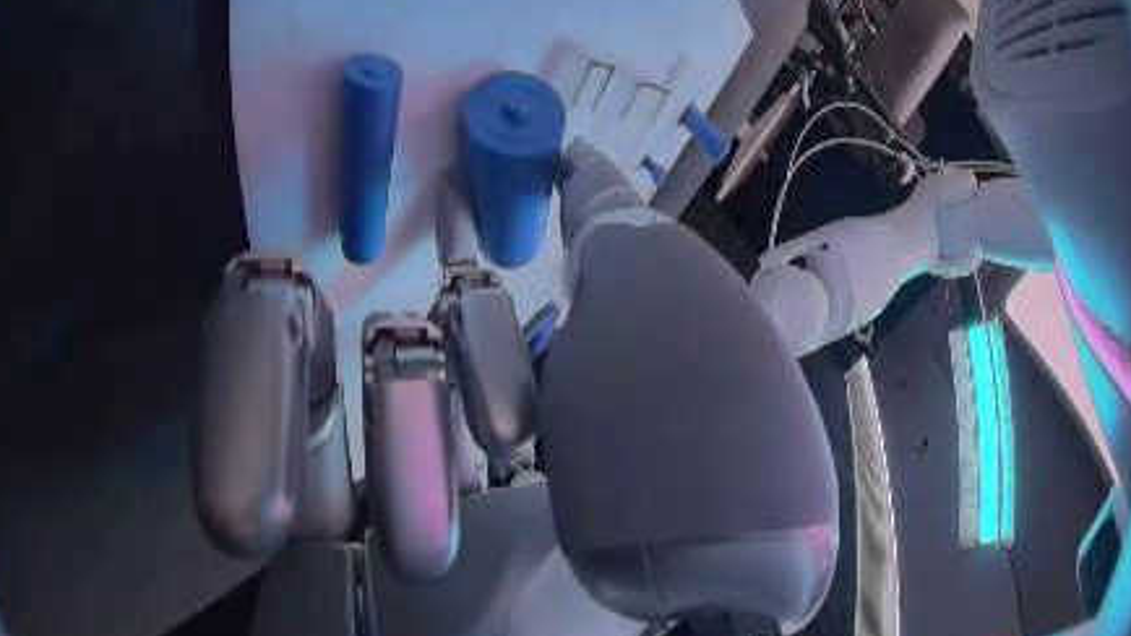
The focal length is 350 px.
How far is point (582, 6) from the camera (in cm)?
11.8
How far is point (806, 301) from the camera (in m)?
0.330
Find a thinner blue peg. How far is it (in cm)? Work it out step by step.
Pixel: (366, 152)
Edge pixels: (371, 56), (371, 261)
Apparent size = 261 - 56 = 205 px
True size ≈ 4.8 cm
Distance = focal length × true size / apparent size = 350 × 4.8 / 205 = 8.2 cm
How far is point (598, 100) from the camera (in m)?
0.142
